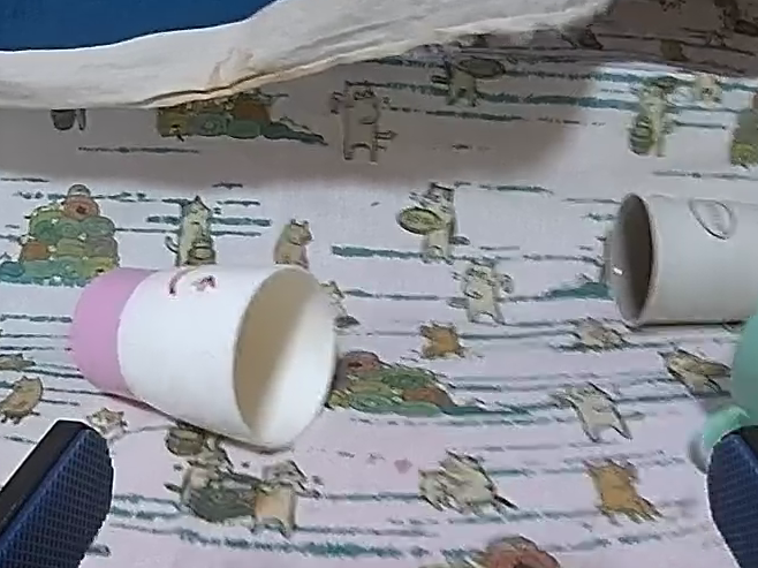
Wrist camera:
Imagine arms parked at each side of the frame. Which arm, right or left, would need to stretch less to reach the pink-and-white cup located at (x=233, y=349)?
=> left
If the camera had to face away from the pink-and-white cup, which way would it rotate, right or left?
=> right
